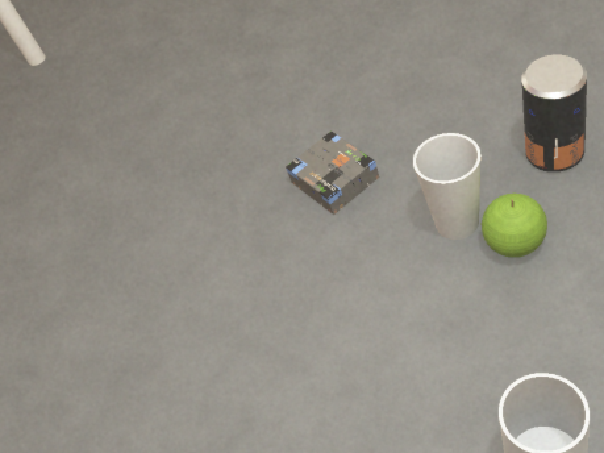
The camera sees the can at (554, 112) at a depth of thirty-three inches.
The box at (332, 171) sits thirty-seven inches from the camera.
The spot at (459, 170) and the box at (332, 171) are six inches apart.
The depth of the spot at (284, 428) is thirty-one inches.
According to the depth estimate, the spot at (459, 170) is thirty-four inches from the camera.
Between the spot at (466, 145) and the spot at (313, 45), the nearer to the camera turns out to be the spot at (466, 145).
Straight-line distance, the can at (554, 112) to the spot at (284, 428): seventeen inches.
